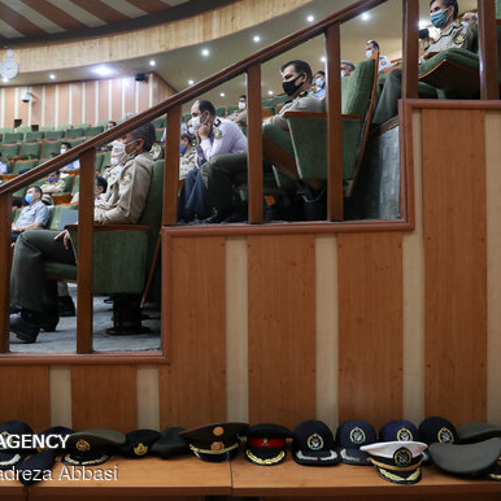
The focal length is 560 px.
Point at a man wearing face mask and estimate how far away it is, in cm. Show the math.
Position in the image: (60, 243)
Endpoints: (11, 329), (153, 129)
Size in pixels = sqrt((153 - 11)^2 + (329 - 129)^2) = 245 px
Real size: about 121.9 cm
Distance from the camera = focal length * real size / size in pixels = 560 * 121.9 / 245 = 278.6 cm
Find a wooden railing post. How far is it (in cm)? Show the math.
Position in the image: (85, 251)
Endpoints: (85, 352), (90, 149)
Size in pixels = sqrt((90 - 85)^2 + (352 - 149)^2) = 203 px
Real size: about 84.8 cm
Distance from the camera = focal length * real size / size in pixels = 560 * 84.8 / 203 = 233.9 cm
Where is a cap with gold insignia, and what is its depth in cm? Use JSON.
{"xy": [473, 460], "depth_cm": 197.2}
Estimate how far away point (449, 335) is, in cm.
224.1
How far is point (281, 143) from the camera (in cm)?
262.4
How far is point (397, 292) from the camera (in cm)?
224.7
